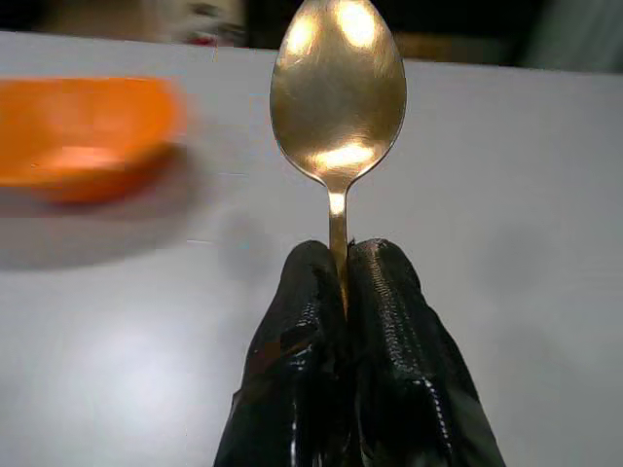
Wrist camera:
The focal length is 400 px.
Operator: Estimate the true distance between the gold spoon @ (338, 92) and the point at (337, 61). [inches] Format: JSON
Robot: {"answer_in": 0.4}
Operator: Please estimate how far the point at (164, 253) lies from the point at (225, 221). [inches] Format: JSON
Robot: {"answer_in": 2.1}
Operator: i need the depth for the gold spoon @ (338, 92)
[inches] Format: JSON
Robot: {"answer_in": 4.6}
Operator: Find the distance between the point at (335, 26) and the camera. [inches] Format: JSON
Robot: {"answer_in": 4.6}
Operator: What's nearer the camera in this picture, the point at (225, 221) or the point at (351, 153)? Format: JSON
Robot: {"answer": "point at (351, 153)"}
